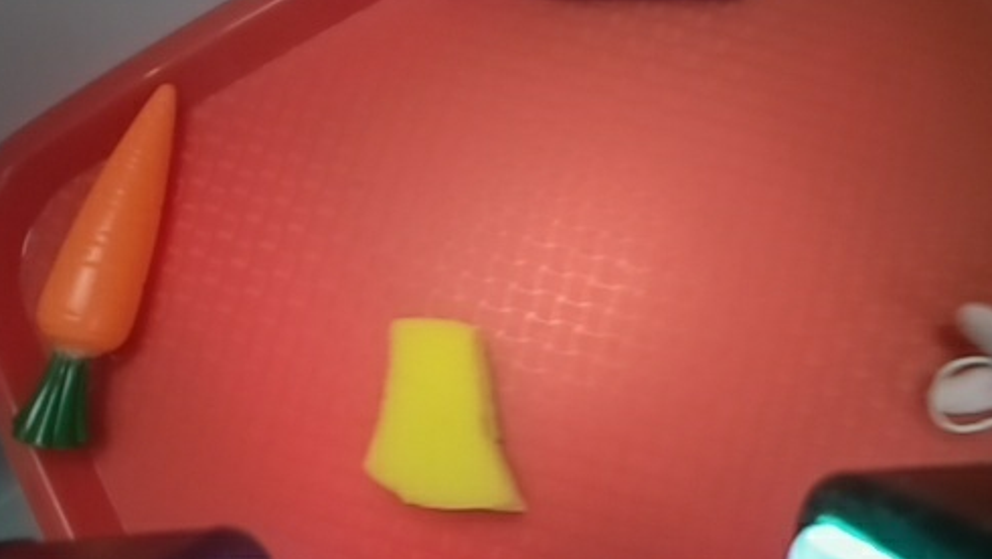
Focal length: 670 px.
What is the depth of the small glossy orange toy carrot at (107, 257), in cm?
22.5
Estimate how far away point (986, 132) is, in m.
0.23
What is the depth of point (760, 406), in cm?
22.4
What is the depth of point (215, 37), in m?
0.23
